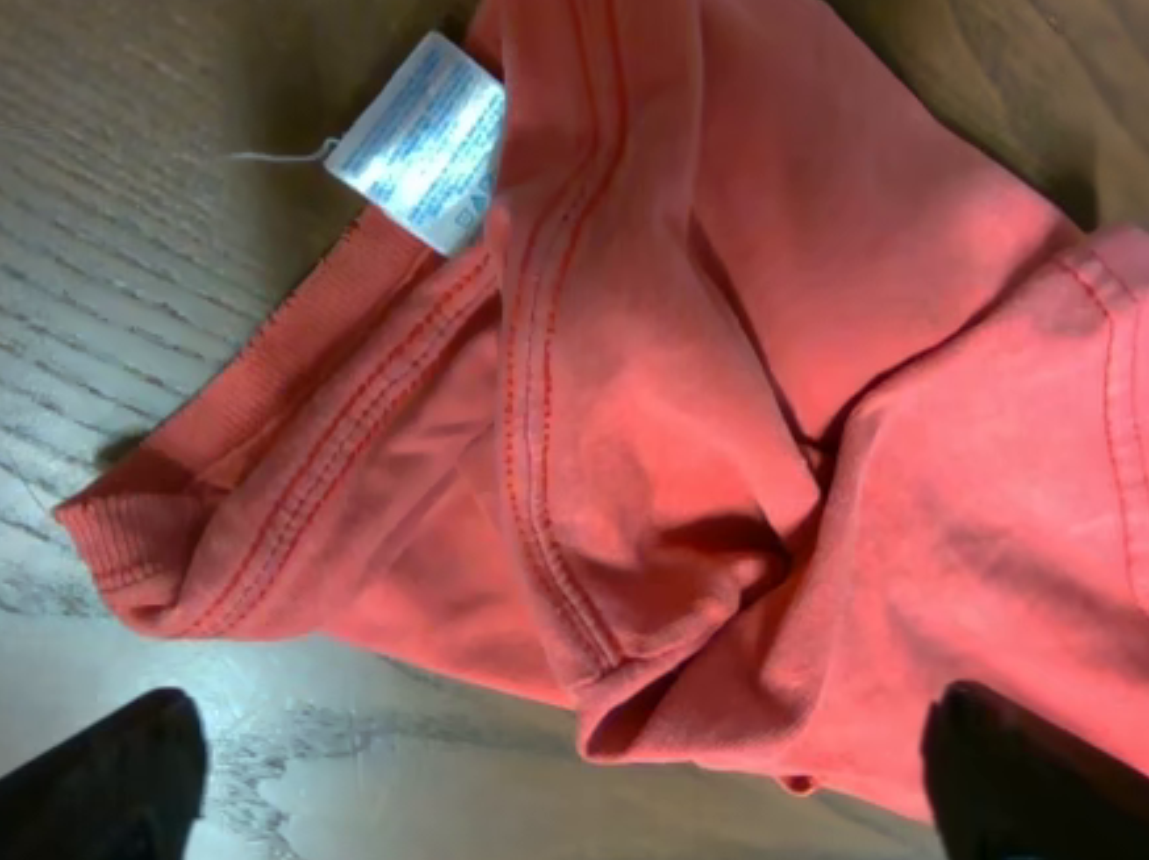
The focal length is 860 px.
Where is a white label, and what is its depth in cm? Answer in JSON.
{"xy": [422, 132], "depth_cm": 15.5}
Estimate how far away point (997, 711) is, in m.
0.082
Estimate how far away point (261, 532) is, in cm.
16.1
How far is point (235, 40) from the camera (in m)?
0.153
